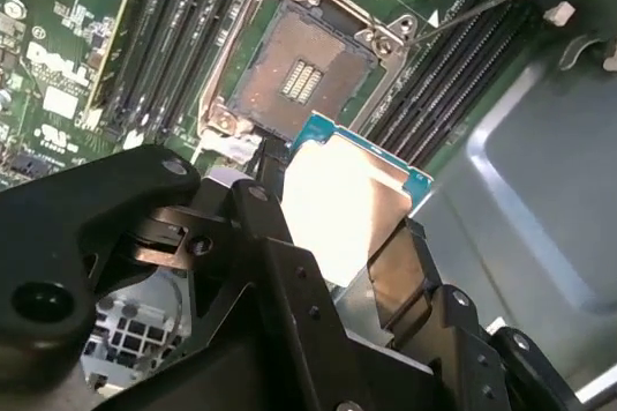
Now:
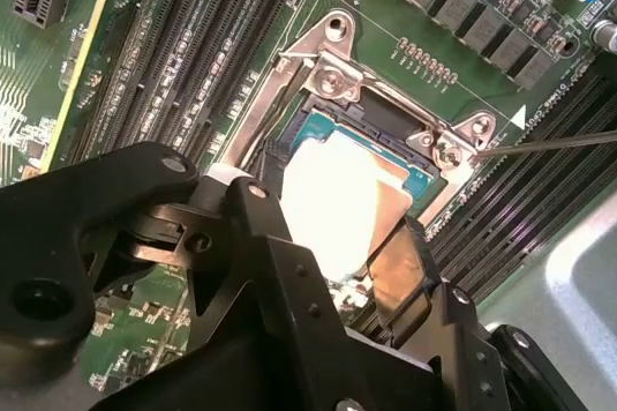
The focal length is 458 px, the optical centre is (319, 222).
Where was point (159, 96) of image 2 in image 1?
[183, 0]
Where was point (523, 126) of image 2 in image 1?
[437, 26]
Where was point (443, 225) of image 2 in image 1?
[387, 107]
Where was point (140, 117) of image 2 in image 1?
[170, 14]
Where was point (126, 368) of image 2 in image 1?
hidden
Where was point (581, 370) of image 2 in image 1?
[481, 203]
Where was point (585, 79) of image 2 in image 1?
out of view
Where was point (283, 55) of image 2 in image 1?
out of view
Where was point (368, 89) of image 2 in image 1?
out of view
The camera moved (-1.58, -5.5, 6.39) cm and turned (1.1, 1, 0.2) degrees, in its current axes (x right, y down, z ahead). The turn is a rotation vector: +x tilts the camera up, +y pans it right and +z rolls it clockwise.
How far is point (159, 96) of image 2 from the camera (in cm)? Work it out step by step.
Match in image 1: (183, 0)
Lens distortion: small
Corrected for the turn = (183, 0) rotated by (-1.1, -1, -0.2) degrees = (175, 10)
Parallax in y = 10 - 96 = -86 px
Pixels from centre = 10 - 222 = -212 px
Depth = (focal length * move down - pixels from centre * move ahead) / parallax = (458 * (-5.5) - (-212) * 6.39) / (-86) = (-2519 - (-1354.68)) / (-86) = -1164.32 / (-86) = 13.5 cm
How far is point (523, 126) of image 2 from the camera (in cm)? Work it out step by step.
Match in image 1: (437, 26)
Lens distortion: small
Corrected for the turn = (437, 26) rotated by (-1.1, -1, -0.2) degrees = (427, 37)
Parallax in x = 427 - 523 = -96 px
Pixels from centre = 427 - 319 = 108 px
Depth = (focal length * move right - pixels from centre * move ahead) / parallax = (458 * (-1.58) - 108 * 6.39) / (-96) = (-723.64 - 690.12) / (-96) = -1413.76 / (-96) = 14.7 cm
